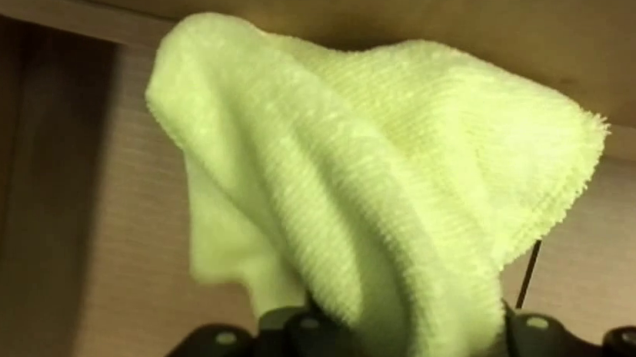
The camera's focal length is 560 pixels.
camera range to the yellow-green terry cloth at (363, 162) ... 13 centimeters
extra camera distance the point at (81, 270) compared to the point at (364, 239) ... 14 centimeters
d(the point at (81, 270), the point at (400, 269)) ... 20 centimeters
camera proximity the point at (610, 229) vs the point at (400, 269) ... The point at (400, 269)
